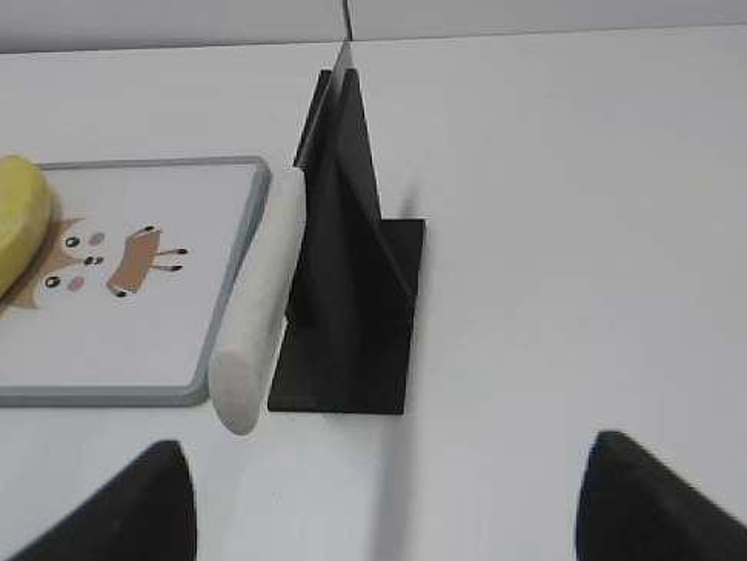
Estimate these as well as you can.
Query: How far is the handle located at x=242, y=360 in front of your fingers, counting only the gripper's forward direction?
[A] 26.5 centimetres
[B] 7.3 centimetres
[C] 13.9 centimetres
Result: [C] 13.9 centimetres
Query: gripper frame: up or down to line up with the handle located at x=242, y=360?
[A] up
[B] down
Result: [B] down
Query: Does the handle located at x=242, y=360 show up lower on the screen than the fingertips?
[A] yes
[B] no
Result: [B] no
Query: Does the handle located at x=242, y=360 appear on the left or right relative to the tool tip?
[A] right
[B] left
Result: [B] left
